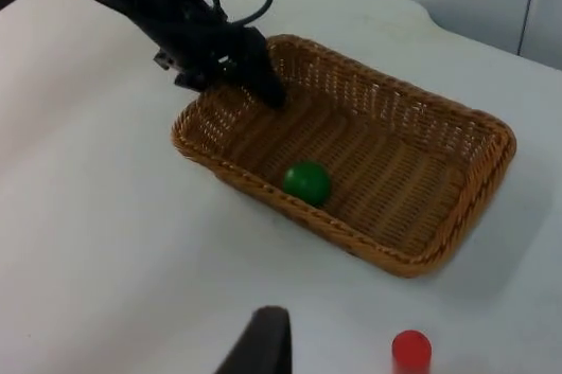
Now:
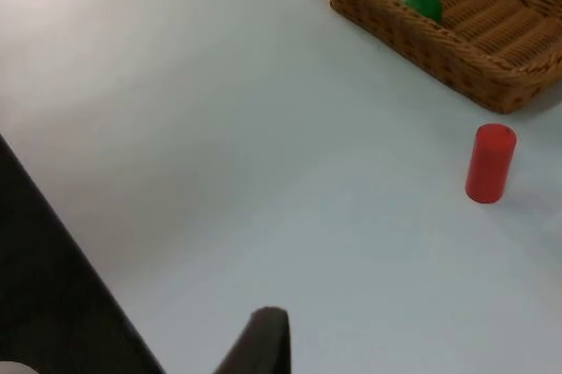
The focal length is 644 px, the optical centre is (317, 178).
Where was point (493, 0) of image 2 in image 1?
[374, 137]
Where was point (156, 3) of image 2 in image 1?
[34, 214]
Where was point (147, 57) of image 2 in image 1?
[40, 291]
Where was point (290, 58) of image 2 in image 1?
[189, 255]
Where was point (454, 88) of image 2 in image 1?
[358, 258]
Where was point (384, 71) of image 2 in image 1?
[287, 249]
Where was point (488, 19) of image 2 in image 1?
[373, 163]
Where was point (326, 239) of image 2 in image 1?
out of view
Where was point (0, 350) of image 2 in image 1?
out of view
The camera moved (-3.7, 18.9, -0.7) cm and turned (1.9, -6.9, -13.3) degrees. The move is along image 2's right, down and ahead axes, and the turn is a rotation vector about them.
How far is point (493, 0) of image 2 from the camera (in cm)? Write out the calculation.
In image 1: (374, 137)
Lens distortion: small
With the camera's turn undone = (374, 137) rotated by (-1.9, 6.9, 13.3) degrees = (458, 181)
Shift in y = 181 − 0 = 181 px
Pixels from centre = 181 − 178 = 3 px
Depth = (focal length × move down − pixels from centre × move ahead) ÷ shift = (644 × 18.9 − 3 × (-0.7)) ÷ 181 = (12171.6 − (-2.1)) ÷ 181 = 12173.7 ÷ 181 = 67.3 cm
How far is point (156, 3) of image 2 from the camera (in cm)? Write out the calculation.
In image 1: (34, 214)
Lens distortion: small
With the camera's turn undone = (34, 214) rotated by (-1.9, 6.9, 13.3) degrees = (118, 179)
Shift in y = 179 − 3 = 176 px
Pixels from centre = 179 − 178 = 1 px
Depth = (focal length × move down − pixels from centre × move ahead) ÷ shift = (644 × 18.9 − 1 × (-0.7)) ÷ 176 = (12171.6 − (-0.7)) ÷ 176 = 12172.3 ÷ 176 = 69.2 cm
